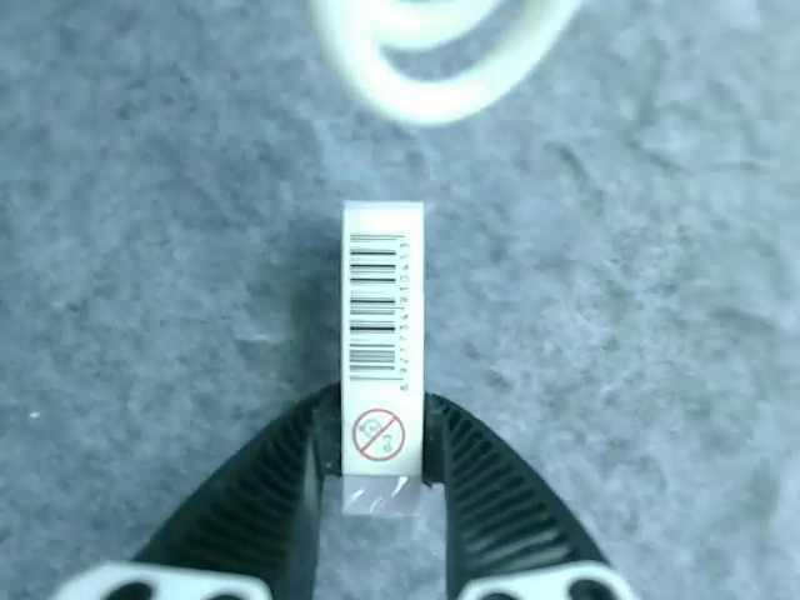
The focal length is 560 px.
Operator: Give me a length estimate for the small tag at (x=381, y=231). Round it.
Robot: It measures roughly 5 centimetres.
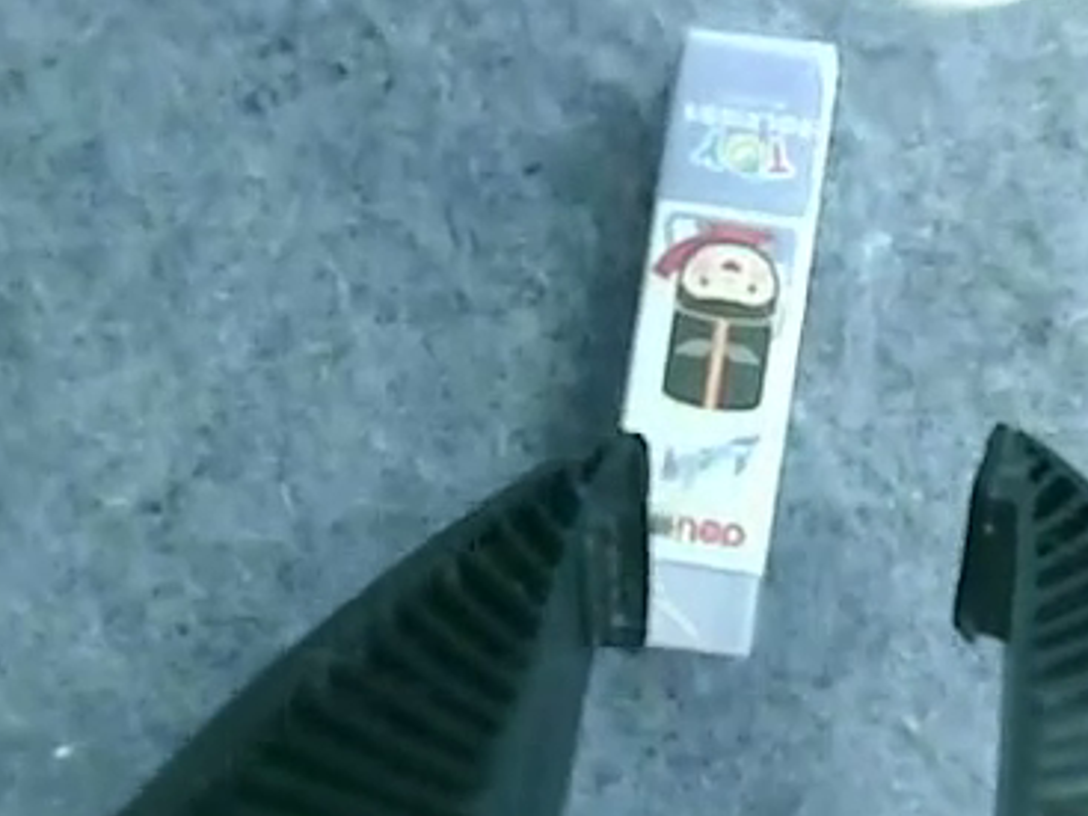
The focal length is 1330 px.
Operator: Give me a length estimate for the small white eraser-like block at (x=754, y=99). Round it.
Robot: It measures roughly 6 centimetres.
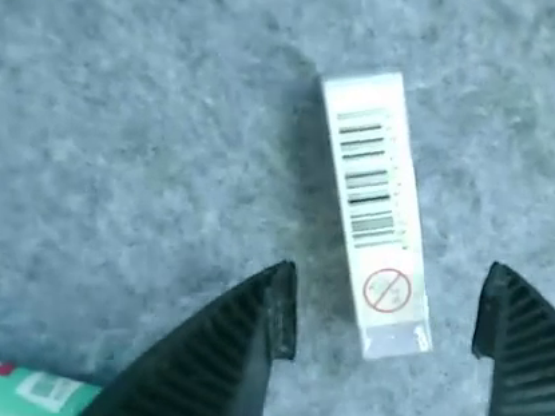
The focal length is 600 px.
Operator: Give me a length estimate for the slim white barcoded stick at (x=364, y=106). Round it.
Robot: It measures roughly 6 centimetres.
